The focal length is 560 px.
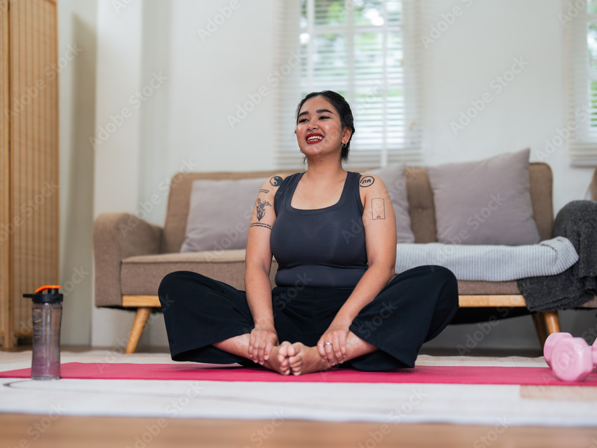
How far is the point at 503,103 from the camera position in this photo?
3.47 meters

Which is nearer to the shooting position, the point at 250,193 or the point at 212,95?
the point at 250,193

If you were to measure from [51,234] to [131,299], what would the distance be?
1172 mm

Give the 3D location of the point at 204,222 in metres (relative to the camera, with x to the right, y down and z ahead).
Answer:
(-0.51, -0.01, 3.09)

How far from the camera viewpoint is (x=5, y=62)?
3.17m

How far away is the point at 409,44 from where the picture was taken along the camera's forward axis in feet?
11.9

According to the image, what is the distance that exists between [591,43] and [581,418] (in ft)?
10.2

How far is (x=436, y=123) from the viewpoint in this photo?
3.54 meters

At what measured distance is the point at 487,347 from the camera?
3228 millimetres

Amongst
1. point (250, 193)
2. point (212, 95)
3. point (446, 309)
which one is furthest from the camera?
point (212, 95)

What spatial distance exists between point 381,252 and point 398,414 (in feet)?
2.38

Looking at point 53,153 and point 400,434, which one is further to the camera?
point 53,153

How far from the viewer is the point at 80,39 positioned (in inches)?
149

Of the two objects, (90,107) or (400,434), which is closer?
(400,434)

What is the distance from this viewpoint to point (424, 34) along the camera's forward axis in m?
3.60

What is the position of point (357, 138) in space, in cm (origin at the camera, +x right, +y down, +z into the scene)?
(38, -55, 364)

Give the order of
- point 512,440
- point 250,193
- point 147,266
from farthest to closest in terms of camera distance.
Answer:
point 250,193
point 147,266
point 512,440

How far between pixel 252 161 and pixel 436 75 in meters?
1.29

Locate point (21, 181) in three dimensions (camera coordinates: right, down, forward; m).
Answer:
(-1.59, -0.25, 3.25)

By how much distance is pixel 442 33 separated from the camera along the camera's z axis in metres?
3.58

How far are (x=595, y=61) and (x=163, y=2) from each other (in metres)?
2.79

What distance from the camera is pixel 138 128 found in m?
3.52

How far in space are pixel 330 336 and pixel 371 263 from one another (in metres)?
0.31
